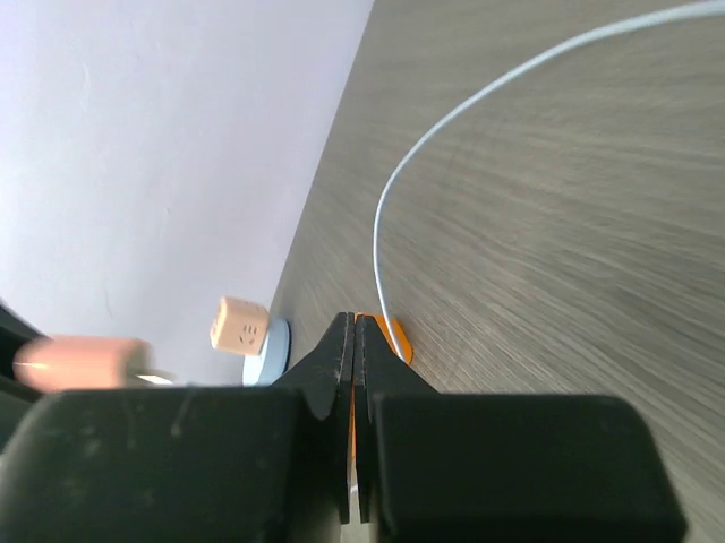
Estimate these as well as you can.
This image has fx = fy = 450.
(1) Which is closer to where the photo was taken from, the pink cube near (239, 324) or the surface at (306, 96)?
A) the pink cube near (239, 324) B) the surface at (306, 96)
Solution: A) the pink cube near (239, 324)
(2) Please report the distance between the lens and the round light-blue socket near (270, 346).
A) 108 centimeters B) 54 centimeters C) 27 centimeters D) 216 centimeters
Solution: B) 54 centimeters
(3) Which is the more faraway one, the surface at (343, 119) or the surface at (509, 149)?
A) the surface at (509, 149) B) the surface at (343, 119)
Solution: B) the surface at (343, 119)
(4) How far does the surface at (377, 290) sit from the pink cube near (239, 324)?
A) 15 centimeters B) 33 centimeters C) 51 centimeters D) 22 centimeters
Solution: D) 22 centimeters
(5) Report the depth value at the surface at (349, 242).
A) 72 centimeters B) 30 centimeters C) 46 centimeters
Solution: C) 46 centimeters
(6) I'd like to know how much farther the surface at (377, 290) is than the surface at (552, 20) from where the camera is.
A) 12 centimeters B) 6 centimeters
Solution: A) 12 centimeters
(7) what is distance between the surface at (349, 242) and the round light-blue socket near (270, 346)
A) 17 centimeters B) 6 centimeters C) 10 centimeters D) 4 centimeters
Solution: A) 17 centimeters
